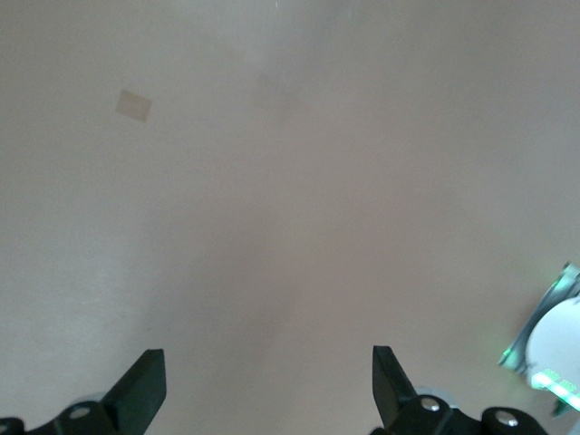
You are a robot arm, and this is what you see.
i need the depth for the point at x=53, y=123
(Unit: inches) 13.2 inches
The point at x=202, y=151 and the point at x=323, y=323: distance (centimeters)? 26.7 centimeters
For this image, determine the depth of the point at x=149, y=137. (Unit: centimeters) 36.0 centimeters
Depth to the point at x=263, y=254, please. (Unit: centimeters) 42.2 centimeters
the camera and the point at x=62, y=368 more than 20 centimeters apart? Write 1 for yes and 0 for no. 1
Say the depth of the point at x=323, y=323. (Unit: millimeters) 466 millimeters
